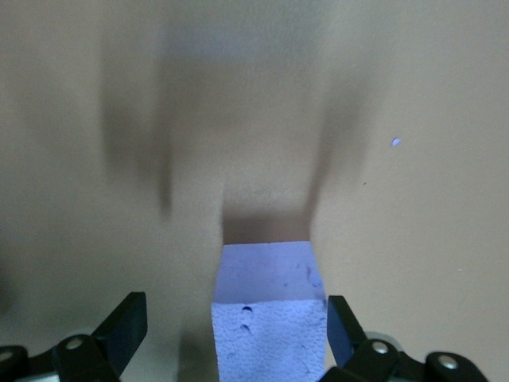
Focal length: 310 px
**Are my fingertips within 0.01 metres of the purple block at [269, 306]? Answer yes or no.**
No

